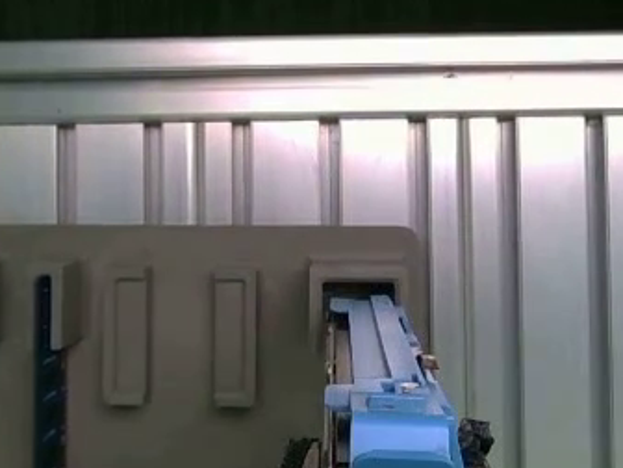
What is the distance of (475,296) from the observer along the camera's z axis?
32.9 cm

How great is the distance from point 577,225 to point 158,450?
20.9 centimetres

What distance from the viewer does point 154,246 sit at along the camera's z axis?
32.4 cm

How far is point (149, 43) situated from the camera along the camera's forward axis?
12.85 inches

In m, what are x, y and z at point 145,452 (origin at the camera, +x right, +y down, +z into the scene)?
(-0.071, 0.093, 0.330)

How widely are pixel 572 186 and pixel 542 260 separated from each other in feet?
0.118

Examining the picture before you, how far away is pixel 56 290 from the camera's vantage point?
30.6 centimetres

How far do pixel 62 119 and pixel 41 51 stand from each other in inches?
1.28

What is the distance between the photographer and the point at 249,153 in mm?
329

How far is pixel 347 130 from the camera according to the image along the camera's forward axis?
1.069 feet

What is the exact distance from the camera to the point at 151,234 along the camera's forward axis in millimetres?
324

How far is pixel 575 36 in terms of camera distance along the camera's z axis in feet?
1.043

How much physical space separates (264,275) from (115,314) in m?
0.065

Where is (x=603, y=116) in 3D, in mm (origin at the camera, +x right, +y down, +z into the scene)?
(132, -53, 322)

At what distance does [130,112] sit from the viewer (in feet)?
1.080

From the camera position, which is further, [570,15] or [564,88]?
[570,15]

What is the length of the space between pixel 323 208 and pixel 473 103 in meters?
0.082

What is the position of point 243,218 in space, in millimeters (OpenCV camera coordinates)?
(-30, -8, 330)

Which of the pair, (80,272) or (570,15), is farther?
(570,15)

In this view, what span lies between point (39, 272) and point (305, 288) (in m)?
0.109

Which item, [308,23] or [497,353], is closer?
[497,353]
